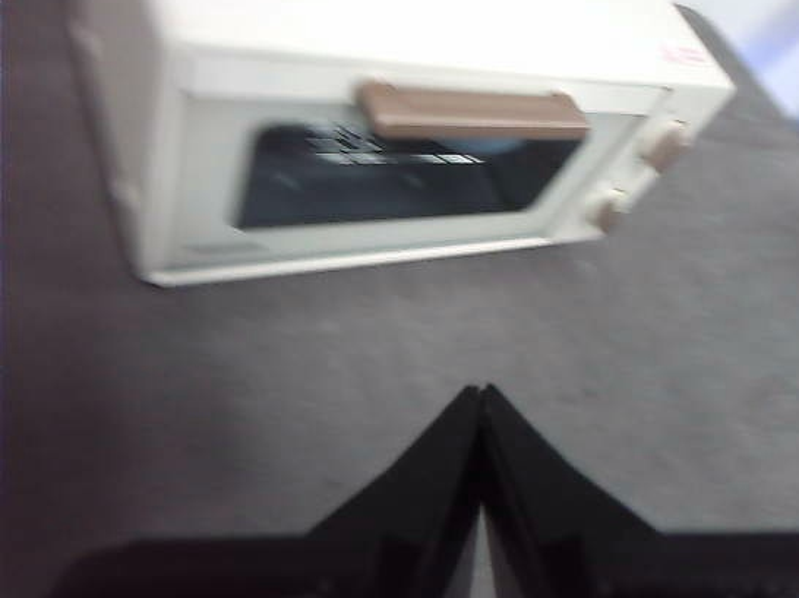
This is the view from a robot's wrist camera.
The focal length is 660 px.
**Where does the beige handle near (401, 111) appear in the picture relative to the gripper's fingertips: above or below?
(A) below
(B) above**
(B)

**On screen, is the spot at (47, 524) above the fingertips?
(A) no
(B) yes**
(A)

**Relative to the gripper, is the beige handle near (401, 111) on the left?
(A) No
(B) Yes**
(B)

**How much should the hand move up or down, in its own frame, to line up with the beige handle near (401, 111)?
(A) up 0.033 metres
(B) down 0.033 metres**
(A)

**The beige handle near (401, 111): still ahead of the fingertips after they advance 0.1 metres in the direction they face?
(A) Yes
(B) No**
(A)

